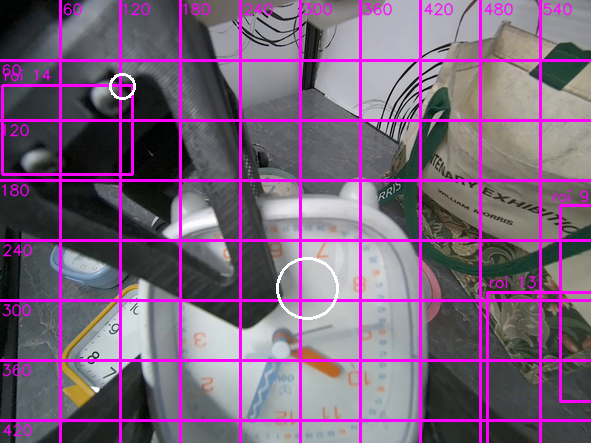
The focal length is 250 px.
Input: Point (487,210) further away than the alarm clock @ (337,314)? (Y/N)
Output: Y
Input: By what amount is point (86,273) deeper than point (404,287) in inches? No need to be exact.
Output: 8 inches
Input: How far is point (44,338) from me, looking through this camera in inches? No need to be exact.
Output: 11 inches
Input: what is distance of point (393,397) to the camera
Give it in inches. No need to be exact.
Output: 3 inches
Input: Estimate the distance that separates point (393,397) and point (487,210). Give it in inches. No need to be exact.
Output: 11 inches
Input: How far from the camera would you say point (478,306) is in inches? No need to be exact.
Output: 13 inches
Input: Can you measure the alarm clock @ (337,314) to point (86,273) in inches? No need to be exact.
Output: 13 inches
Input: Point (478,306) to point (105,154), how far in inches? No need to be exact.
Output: 17 inches
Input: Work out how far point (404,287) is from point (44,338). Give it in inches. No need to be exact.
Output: 16 inches
